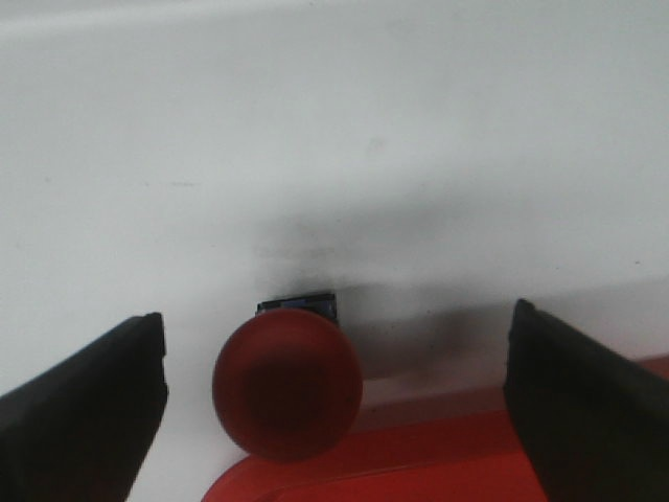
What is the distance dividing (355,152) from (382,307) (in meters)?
0.07

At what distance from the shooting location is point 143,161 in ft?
0.70

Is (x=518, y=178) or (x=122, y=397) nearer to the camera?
(x=122, y=397)

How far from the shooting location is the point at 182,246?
0.695ft

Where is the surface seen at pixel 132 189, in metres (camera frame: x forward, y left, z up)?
(0.214, 0.084, 0.016)

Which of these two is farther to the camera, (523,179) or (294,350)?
(523,179)

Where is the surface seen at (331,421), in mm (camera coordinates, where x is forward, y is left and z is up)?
(131, 1, -50)

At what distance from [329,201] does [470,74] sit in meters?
0.08

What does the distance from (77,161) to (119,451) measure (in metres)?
0.16

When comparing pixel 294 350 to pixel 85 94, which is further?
pixel 85 94

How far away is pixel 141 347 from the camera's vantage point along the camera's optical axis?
95 mm

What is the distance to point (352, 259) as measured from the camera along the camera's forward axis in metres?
0.21

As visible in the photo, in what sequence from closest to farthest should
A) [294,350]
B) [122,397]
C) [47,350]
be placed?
[122,397]
[294,350]
[47,350]

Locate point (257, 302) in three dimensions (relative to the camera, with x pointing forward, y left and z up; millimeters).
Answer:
(210, 32, -31)

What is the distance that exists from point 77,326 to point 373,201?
0.13m

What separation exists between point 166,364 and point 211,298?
3.1 centimetres

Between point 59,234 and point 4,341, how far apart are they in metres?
0.05

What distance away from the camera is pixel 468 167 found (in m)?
0.22

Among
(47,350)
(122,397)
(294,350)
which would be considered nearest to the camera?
(122,397)

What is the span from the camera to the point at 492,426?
173 mm

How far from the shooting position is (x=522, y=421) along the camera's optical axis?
10.1cm

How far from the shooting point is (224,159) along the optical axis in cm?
21.5

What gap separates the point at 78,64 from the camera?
21.9 centimetres
